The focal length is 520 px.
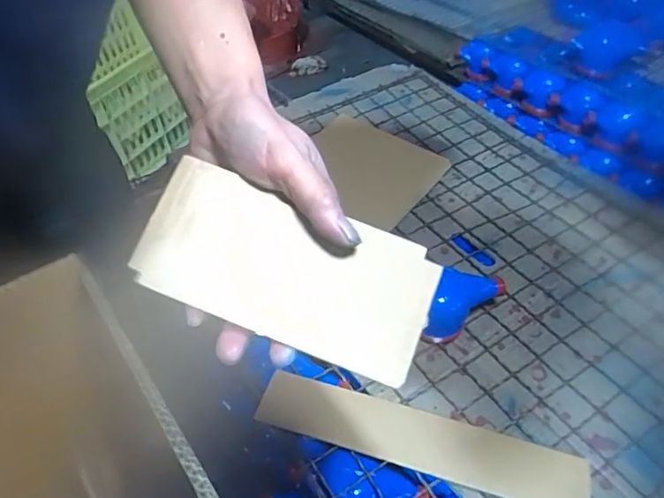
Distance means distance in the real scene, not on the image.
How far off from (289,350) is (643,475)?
49.2cm

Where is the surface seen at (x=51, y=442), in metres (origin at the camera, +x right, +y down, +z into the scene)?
(-0.275, 0.190, 0.508)

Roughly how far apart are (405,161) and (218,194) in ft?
2.299

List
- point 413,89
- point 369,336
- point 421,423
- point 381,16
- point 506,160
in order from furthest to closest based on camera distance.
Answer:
point 381,16 > point 413,89 > point 506,160 > point 421,423 > point 369,336

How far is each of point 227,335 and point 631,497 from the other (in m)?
0.501

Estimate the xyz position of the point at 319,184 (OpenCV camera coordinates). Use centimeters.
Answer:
(-0.7, -3.4, 27.5)

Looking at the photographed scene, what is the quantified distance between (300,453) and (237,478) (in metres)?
0.075

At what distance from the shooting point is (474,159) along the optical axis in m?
0.948

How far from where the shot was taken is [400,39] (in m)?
2.015

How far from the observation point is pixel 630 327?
0.681m

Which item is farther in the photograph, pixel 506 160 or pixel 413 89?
pixel 413 89

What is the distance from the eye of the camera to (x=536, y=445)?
576 millimetres

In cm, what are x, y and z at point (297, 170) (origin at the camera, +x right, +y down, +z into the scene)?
(-1.9, -4.2, 27.6)

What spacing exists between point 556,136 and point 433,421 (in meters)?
0.716

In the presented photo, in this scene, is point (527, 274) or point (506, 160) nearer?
point (527, 274)

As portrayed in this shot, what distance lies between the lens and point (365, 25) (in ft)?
7.117

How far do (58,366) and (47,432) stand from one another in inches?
5.89

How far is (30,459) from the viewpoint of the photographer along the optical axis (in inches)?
19.49

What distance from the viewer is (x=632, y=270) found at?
73.5 centimetres

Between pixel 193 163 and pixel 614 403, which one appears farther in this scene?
pixel 614 403

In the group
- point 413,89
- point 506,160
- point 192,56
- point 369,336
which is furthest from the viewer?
point 413,89

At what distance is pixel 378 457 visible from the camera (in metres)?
0.577

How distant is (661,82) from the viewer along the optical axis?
3.184 ft
